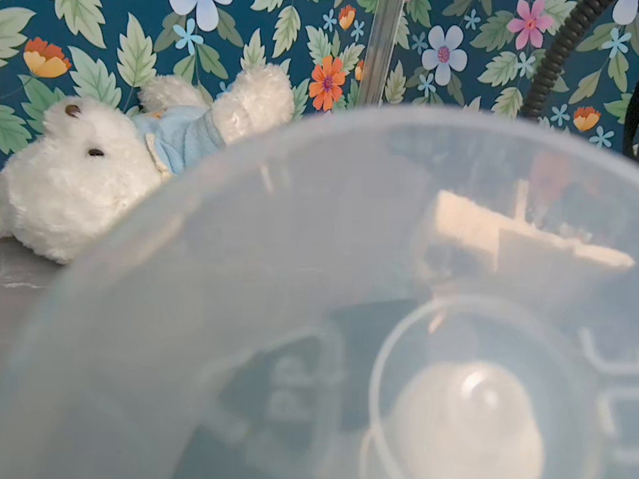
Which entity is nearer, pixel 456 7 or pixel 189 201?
pixel 189 201

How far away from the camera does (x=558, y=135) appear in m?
0.059

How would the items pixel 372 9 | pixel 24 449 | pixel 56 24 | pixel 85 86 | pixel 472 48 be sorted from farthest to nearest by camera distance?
pixel 372 9
pixel 472 48
pixel 85 86
pixel 56 24
pixel 24 449

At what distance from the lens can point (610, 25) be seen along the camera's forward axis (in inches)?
22.95

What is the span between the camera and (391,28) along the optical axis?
0.803 m

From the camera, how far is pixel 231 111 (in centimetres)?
41.7

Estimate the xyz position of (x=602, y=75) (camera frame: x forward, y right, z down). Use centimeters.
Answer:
(60.1, 41.1, -22.8)

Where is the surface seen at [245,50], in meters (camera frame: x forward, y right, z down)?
(0.668, -0.091, -0.239)

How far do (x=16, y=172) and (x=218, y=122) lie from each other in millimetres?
143

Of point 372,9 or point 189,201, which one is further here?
point 372,9

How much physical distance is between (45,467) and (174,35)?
0.618m

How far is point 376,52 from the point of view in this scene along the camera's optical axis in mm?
823

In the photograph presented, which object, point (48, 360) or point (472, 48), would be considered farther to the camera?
point (472, 48)

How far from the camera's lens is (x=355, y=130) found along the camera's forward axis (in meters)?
0.063

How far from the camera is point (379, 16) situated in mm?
801

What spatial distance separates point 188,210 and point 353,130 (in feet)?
0.076

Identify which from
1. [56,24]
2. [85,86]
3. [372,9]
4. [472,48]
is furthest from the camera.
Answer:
[372,9]

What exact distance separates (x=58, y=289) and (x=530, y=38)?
0.755 metres

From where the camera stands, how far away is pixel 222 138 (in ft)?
1.363

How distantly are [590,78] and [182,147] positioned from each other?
22.29 inches

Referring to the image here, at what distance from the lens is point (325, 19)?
737mm

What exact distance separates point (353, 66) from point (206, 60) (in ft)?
0.932

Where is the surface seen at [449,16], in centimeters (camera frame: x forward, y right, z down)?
(73.9, 21.8, -34.4)
